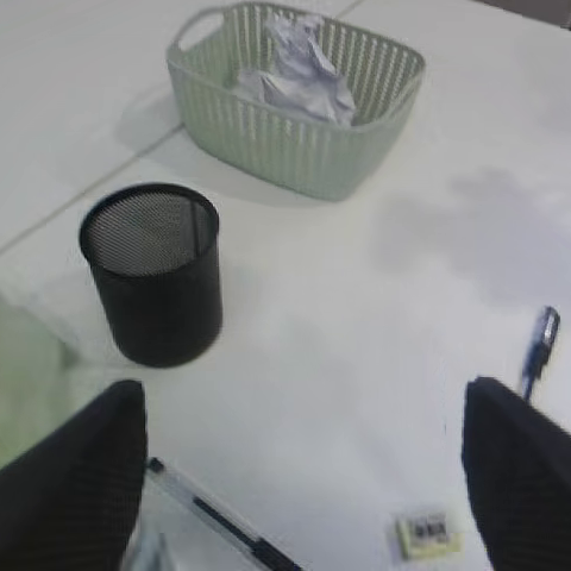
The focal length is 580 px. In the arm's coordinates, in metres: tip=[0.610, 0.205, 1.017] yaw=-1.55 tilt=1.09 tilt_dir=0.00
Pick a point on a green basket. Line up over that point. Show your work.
Green basket: pixel (319, 159)
Spot straight below the gripper: below the image
Gap right in the image ≈ 0.024 m
Gap up in the image ≈ 0.326 m
Image right, in the arm's axes = (cos(yaw), sin(yaw)) = (cos(-1.55), sin(-1.55)) = (0.021, -1.000)
Image up, in the arm's axes = (-sin(yaw), cos(yaw)) = (1.000, 0.021)
Move = gap right * image right + gap up * image up = 0.024 * (0.021, -1.000) + 0.326 * (1.000, 0.021) = (0.327, -0.017) m
Goal = tip + move = (0.610, 0.205) + (0.327, -0.017) = (0.937, 0.188) m
Length of the move = sqrt(0.327^2 + (-0.017)^2) = 0.327 m
Lined up already (within 0.02 m)? 0.327 >= 0.02, so no
